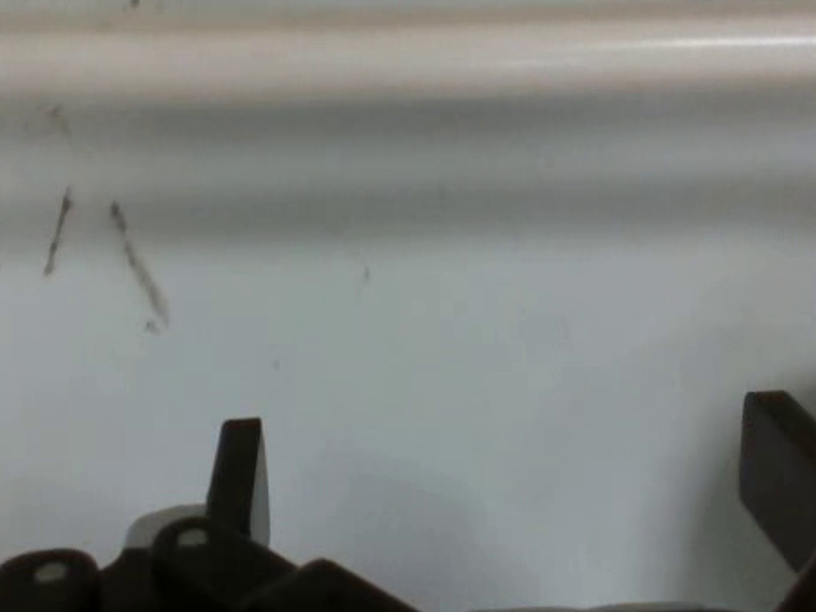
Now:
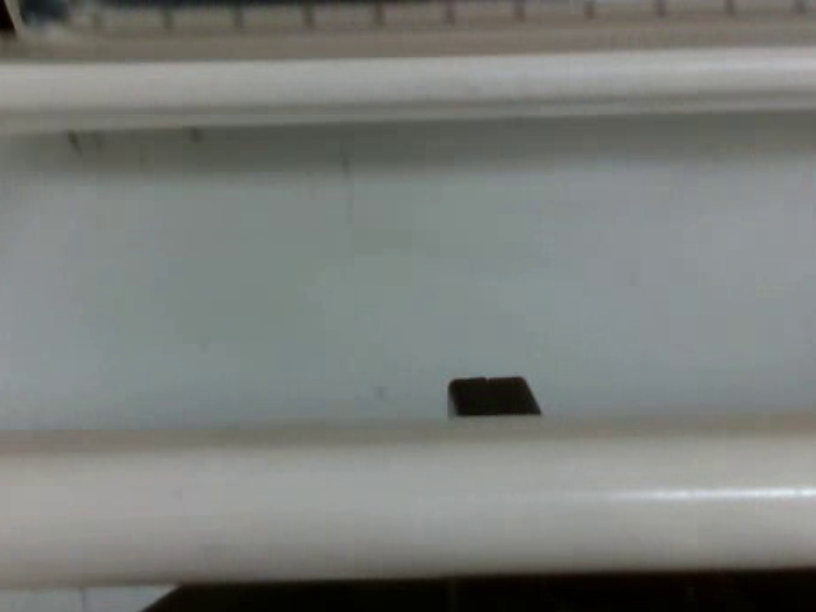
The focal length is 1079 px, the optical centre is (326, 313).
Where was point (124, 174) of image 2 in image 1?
out of view
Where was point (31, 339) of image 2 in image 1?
out of view
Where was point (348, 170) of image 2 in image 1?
out of view
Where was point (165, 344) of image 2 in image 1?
out of view
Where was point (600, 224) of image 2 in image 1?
out of view
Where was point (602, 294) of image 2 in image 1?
out of view
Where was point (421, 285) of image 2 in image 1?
out of view
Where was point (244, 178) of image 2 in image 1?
out of view
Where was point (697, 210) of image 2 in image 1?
out of view
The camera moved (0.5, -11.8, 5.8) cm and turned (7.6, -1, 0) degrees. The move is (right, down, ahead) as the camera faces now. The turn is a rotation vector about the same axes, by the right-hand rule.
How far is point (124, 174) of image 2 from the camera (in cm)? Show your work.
In image 1: out of view, so can't triangulate
Depth by eye: about 37.5 cm
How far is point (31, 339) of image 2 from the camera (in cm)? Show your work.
In image 1: out of view, so can't triangulate
Depth by eye: about 34.3 cm
